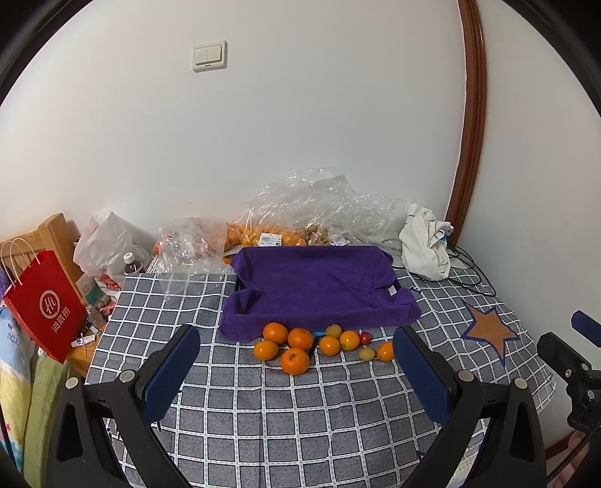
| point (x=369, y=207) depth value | 61.1 cm |
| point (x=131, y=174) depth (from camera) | 52.9 cm |
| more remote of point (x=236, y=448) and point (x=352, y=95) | Point (x=352, y=95) |
